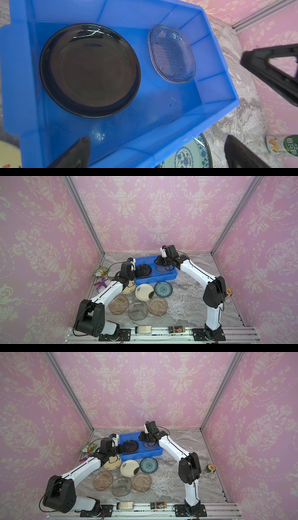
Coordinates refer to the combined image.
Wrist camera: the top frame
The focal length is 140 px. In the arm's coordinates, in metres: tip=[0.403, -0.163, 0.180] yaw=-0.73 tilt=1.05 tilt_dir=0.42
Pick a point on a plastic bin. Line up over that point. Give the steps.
Plastic bin: pixel (11, 70)
Where the gripper would land: (94, 140)
Gap right in the picture ≈ -0.098 m
Gap up in the picture ≈ 0.051 m
Picture right, in the arm's axes = (cos(yaw), sin(yaw)) = (cos(-0.73), sin(-0.73)) = (0.745, -0.667)
Picture up, in the arm's axes = (-sin(yaw), cos(yaw)) = (0.667, 0.745)
Move = gap right × picture right + gap up × picture up = -0.098 × (0.745, -0.667) + 0.051 × (0.667, 0.745) = (-0.039, 0.103) m
Goal = tip + move = (0.403, -0.163) + (-0.039, 0.103) = (0.364, -0.060) m
Length of the move = √((-0.039)² + 0.103²) = 0.110 m
Lined up before the move (within 0.02 m)? 0.110 ≥ 0.02, so no
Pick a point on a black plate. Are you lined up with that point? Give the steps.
Black plate: pixel (89, 70)
Where the gripper would land: (94, 140)
Gap right in the picture ≈ -0.030 m
Gap up in the picture ≈ 0.093 m
Picture right, in the arm's axes = (cos(yaw), sin(yaw)) = (cos(-0.73), sin(-0.73)) = (0.745, -0.667)
Picture up, in the arm's axes = (-sin(yaw), cos(yaw)) = (0.667, 0.745)
Move = gap right × picture right + gap up × picture up = -0.030 × (0.745, -0.667) + 0.093 × (0.667, 0.745) = (0.040, 0.089) m
Goal = tip + move = (0.403, -0.163) + (0.040, 0.089) = (0.443, -0.074) m
Length of the move = √(0.040² + 0.089²) = 0.098 m
Lined up (within 0.02 m)? 0.098 ≥ 0.02, so no
